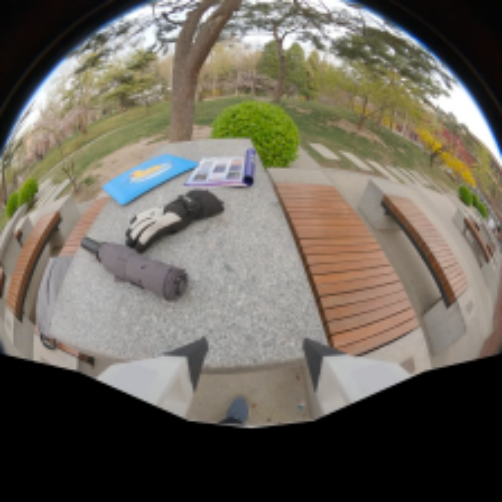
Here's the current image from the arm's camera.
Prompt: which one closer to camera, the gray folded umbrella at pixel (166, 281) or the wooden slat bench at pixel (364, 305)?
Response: That's the gray folded umbrella.

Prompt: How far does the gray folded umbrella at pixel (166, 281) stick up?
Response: It stands 58 millimetres high.

